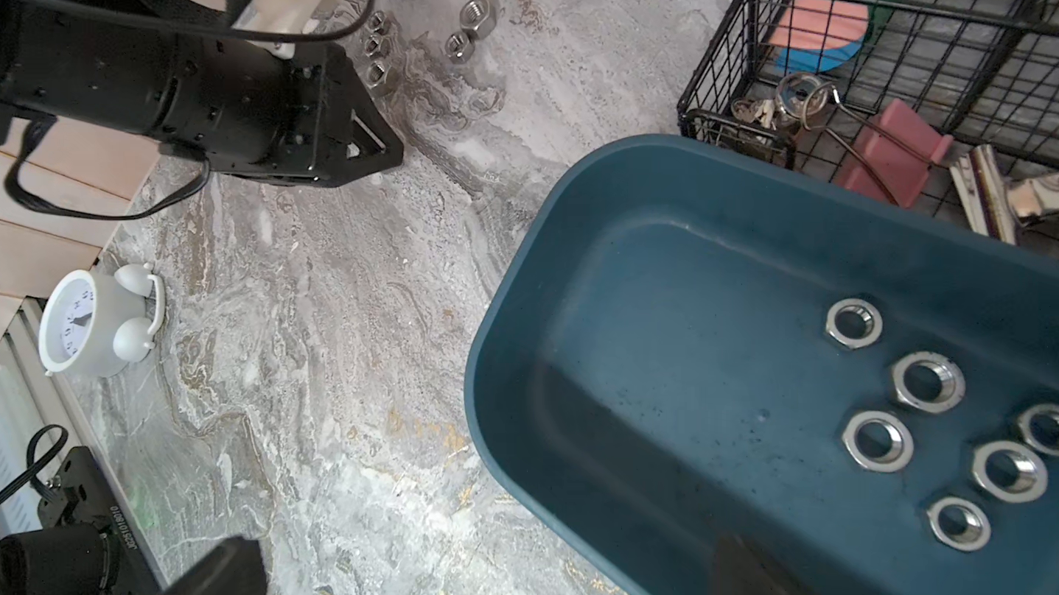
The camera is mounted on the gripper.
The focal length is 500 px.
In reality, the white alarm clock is 11.5 cm wide.
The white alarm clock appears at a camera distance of 41.8 cm.
